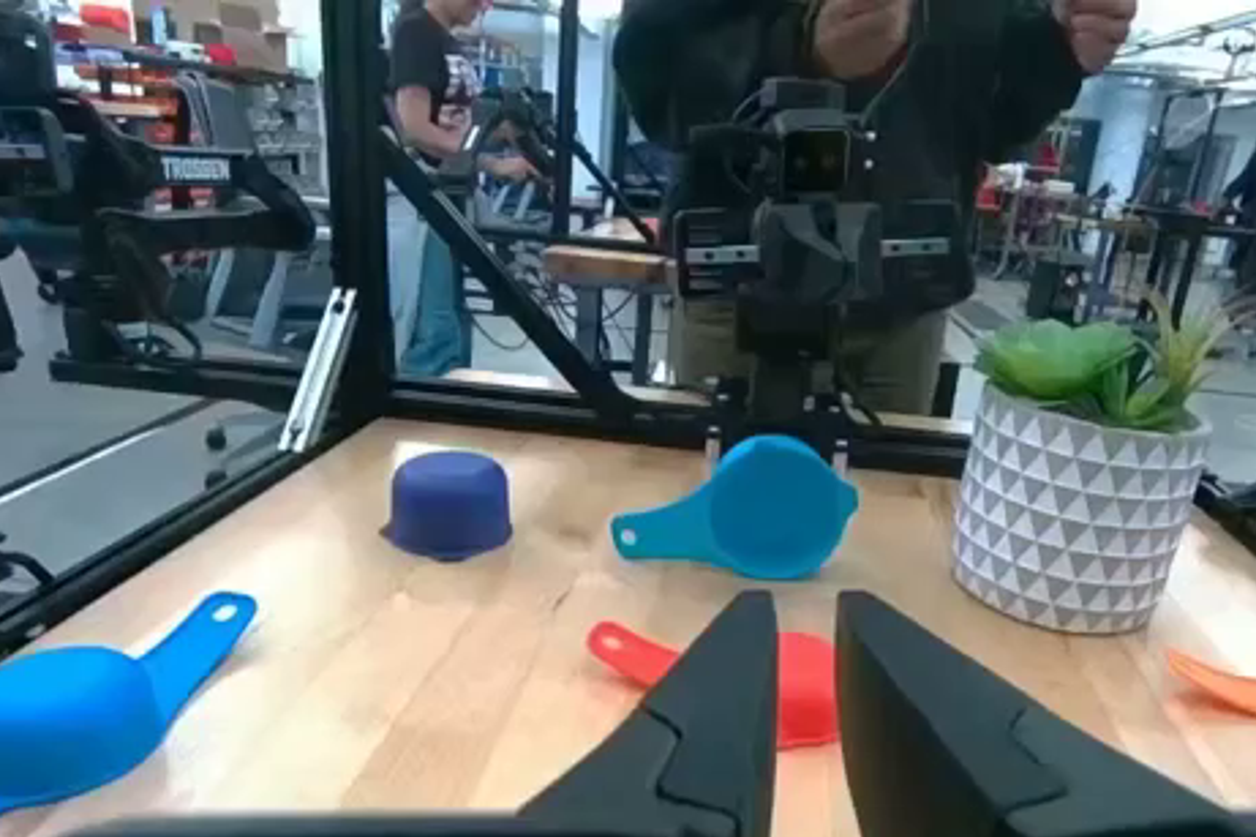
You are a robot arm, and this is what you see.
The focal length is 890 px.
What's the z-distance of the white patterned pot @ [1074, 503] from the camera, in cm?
48.8
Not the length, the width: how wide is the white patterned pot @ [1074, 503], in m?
0.126
